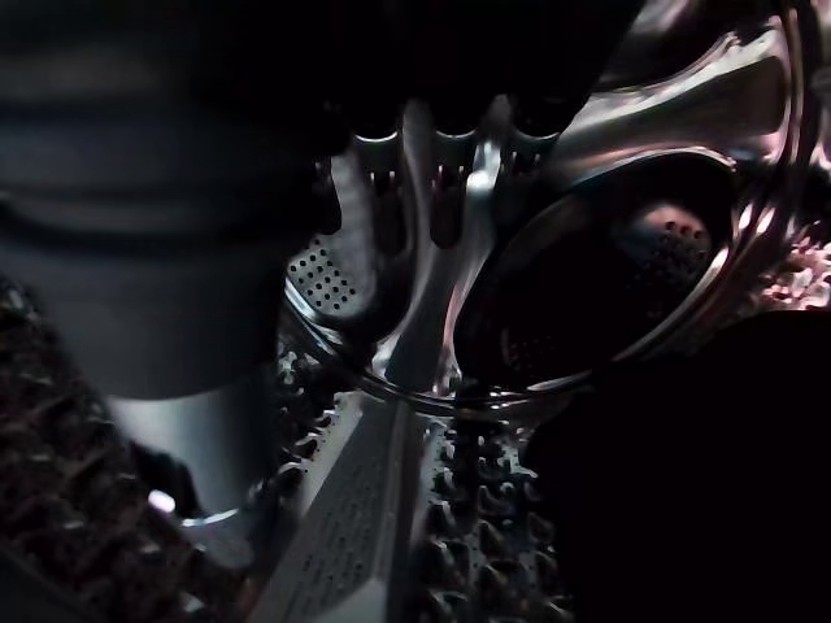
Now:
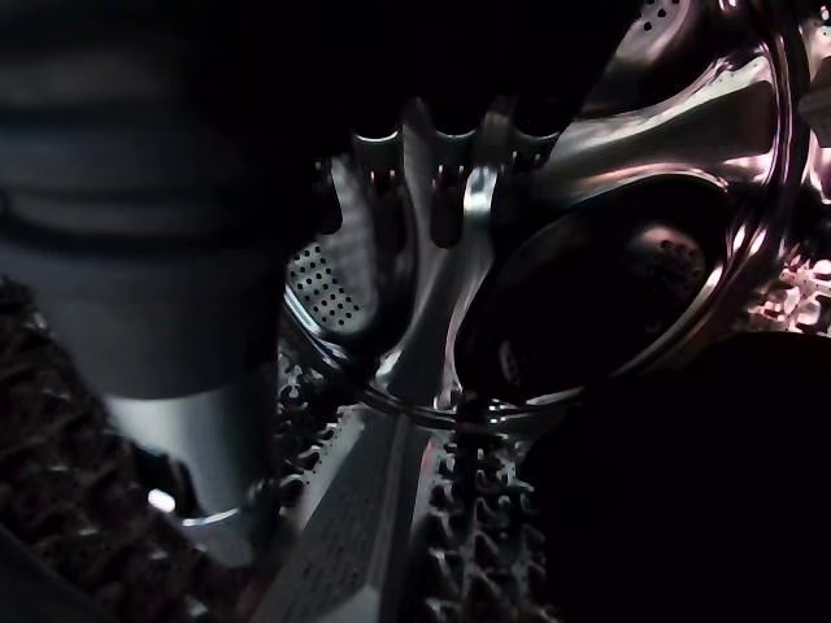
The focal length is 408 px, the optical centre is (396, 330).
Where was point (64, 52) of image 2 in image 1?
on the gripper
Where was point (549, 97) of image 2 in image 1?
on the gripper
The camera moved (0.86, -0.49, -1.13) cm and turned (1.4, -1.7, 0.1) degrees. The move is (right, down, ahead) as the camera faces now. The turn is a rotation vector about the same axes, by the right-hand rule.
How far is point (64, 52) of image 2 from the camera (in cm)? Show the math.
Match in image 1: it moves with the camera, so can't triangulate
Depth ≈ 4.2 cm
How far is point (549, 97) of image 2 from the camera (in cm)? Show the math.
Match in image 1: it moves with the camera, so can't triangulate
Depth ≈ 9.6 cm
